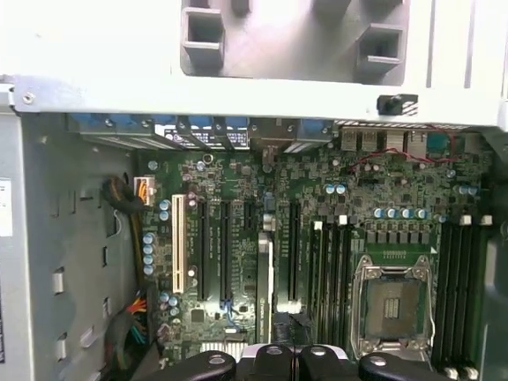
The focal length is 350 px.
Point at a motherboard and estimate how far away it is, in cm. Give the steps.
Position in the image: (324, 234)
Edges: (143, 249), (444, 239)
Apparent span = sqrt((444 - 143)**2 + (249 - 239)**2) = 301 px
Real span ~ 27.6 cm
Distance = focal length * real span / apparent span = 350 * 27.6 / 301 = 32.1 cm
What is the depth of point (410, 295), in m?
0.328
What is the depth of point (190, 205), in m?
0.301
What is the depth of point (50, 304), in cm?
18.3
